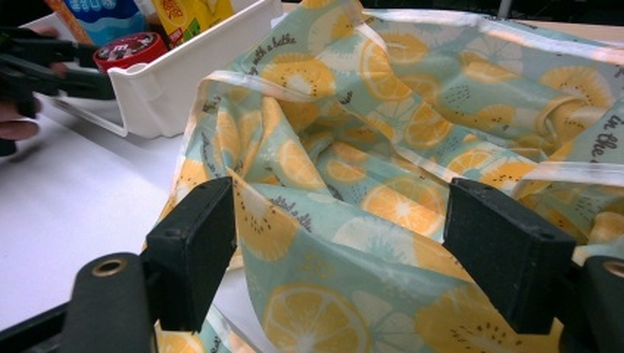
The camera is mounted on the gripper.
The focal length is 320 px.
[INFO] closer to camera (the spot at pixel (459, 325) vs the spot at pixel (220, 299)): the spot at pixel (459, 325)
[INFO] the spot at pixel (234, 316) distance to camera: 18.4 cm
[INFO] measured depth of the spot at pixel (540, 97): 18.6 cm
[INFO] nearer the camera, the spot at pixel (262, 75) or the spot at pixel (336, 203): the spot at pixel (336, 203)
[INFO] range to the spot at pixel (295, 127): 22.3 cm
